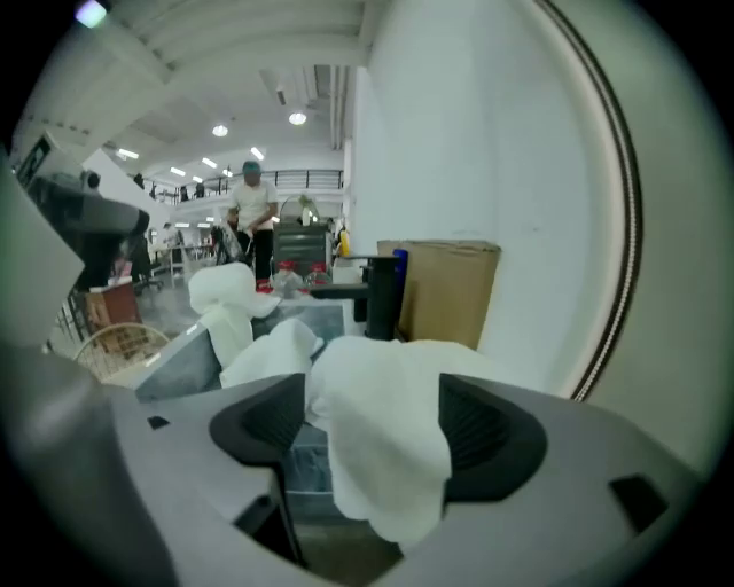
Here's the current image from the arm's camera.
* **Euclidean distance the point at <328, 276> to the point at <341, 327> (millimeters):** 918
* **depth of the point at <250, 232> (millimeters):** 1380
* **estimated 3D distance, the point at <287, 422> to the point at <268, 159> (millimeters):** 7639
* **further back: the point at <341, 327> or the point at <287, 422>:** point at <341, 327>
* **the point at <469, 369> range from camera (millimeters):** 129
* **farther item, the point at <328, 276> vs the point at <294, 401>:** point at <328, 276>
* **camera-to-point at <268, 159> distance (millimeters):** 4902
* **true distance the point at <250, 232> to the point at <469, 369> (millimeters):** 1803
